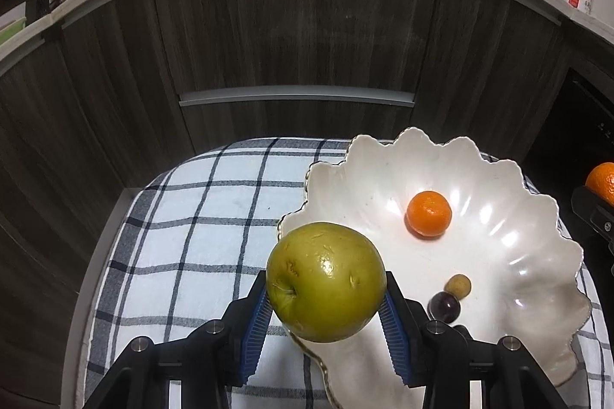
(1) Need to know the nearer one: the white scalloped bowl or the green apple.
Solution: green apple
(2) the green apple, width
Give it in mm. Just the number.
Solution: 43
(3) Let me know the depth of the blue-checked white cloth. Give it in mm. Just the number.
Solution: 241
